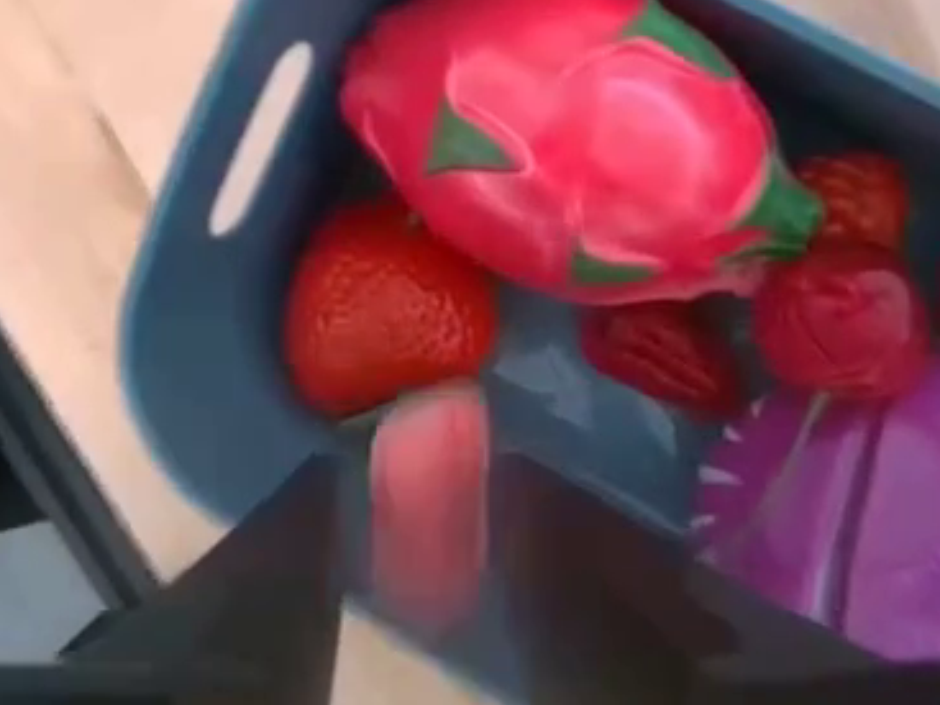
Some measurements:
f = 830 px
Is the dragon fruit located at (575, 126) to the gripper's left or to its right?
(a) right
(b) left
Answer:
a
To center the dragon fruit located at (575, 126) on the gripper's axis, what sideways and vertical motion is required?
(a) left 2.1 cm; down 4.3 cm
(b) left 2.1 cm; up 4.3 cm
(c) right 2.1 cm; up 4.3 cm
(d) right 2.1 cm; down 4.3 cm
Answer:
c
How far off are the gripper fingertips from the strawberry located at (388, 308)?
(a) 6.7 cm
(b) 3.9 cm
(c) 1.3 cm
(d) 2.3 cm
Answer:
b
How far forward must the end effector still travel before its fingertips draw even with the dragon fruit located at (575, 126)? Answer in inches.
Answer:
0.8 in.
